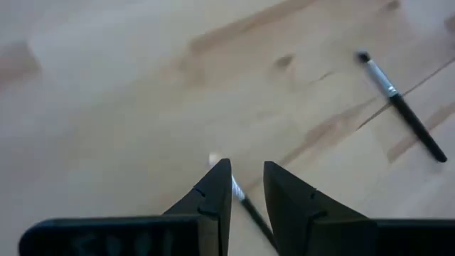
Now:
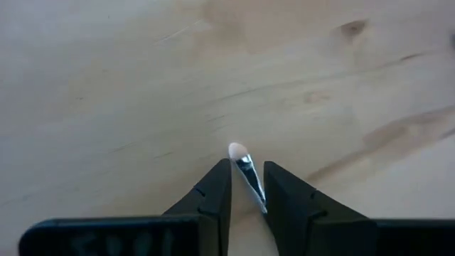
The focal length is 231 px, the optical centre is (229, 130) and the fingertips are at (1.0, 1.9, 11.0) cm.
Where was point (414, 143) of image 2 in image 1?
[341, 134]
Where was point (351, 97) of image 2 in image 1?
[289, 109]
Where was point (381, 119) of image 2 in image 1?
[313, 121]
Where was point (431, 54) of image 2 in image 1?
[340, 71]
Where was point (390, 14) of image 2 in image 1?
[308, 48]
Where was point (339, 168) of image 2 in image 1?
[290, 159]
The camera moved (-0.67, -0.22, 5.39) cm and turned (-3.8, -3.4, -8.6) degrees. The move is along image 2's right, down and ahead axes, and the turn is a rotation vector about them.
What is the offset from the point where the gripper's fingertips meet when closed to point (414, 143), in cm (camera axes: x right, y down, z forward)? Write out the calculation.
In image 1: (341, 134)
Lens distortion: small
Without the rotation = (341, 134) rotated by (3.8, 3.4, 8.6) degrees = (357, 137)
Shift in x = 357 − 414 = -57 px
Pixels from centre = 357 − 229 = 128 px
Depth = (focal length × move right − pixels from centre × move ahead) ÷ shift = (231 × (-0.67) − 128 × 5.39) ÷ (-57) = (-154.77 − 689.92) ÷ (-57) = -844.69 ÷ (-57) = 14.8 cm
Right of the camera ≈ 12.0 cm
Down from the camera ≈ 0.8 cm
Offset = (right, down, depth) − fingertips = (12.0, 0.8, 14.8) − (1.0, 1.9, 11.0) = (11.0, -1.1, 3.8) cm
Would closing now pinch that exact spot? no
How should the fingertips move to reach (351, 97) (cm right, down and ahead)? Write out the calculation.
In image 1: (289, 109)
Lens distortion: small
Without the rotation = (289, 109) rotated by (3.8, 3.4, 8.6) degrees = (308, 103)
Shift in x = 308 − 351 = -43 px
Pixels from centre = 308 − 229 = 79 px
Depth = (focal length × move right − pixels from centre × move ahead) ÷ shift = (231 × (-0.67) − 79 × 5.39) ÷ (-43) = (-154.77 − 425.81) ÷ (-43) = -580.58 ÷ (-43) = 13.5 cm
Right of the camera = (x − centre x) × depth ÷ focal length = (351 − 229) × 13.5 ÷ 231 = 7.1 cm
Down from the camera = (y − centre y) × depth ÷ focal length = (97 − 130) × 13.5 ÷ 231 = -1.9 cm
Offset = (right, down, depth) − fingertips = (7.1, -1.9, 13.5) − (1.0, 1.9, 11.0) = (6.1, -3.8, 2.5) cm
Would closing now pinch that exact spot? no
